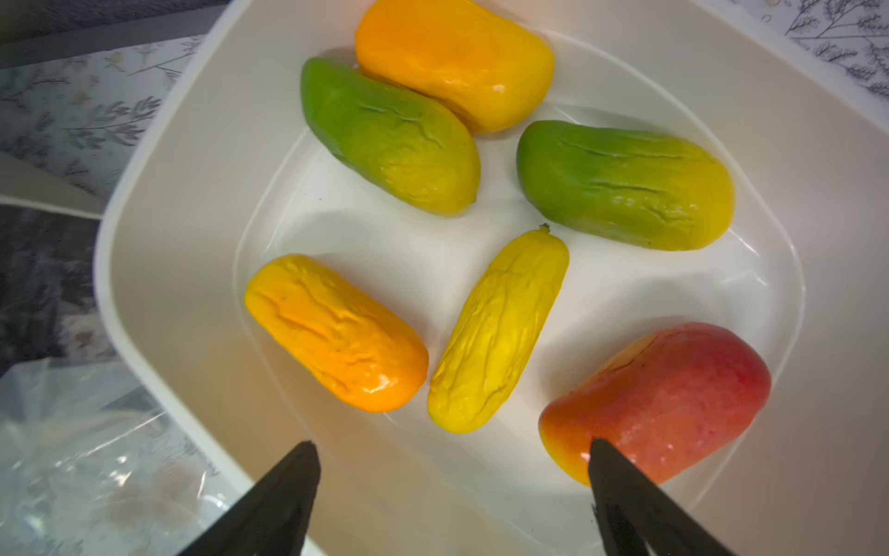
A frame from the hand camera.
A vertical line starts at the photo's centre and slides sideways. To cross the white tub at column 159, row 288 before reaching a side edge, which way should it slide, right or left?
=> Left
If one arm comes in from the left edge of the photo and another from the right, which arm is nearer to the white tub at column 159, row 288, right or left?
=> Left
